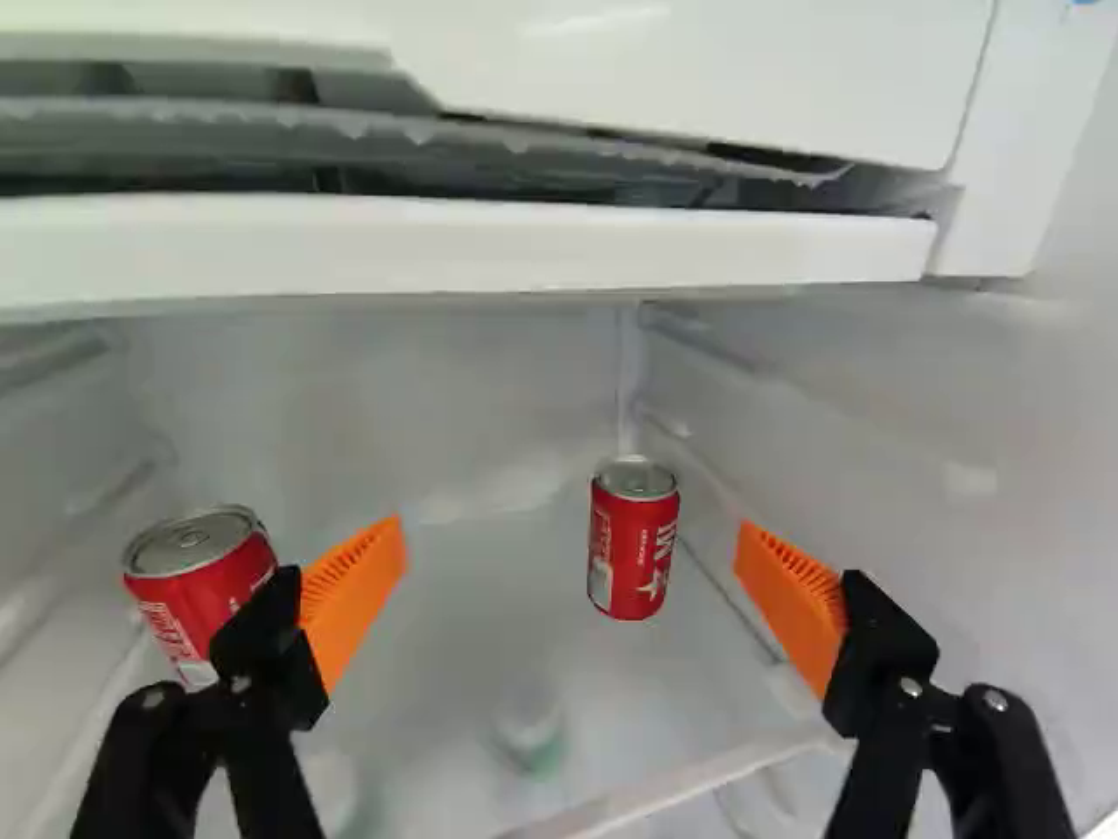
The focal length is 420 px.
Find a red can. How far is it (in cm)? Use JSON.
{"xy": [634, 493], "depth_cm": 25.1}
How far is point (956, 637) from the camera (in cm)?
16.3
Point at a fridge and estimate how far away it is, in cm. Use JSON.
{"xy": [355, 263], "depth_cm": 7.7}
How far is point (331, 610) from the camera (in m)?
0.12
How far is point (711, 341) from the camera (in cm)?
28.9
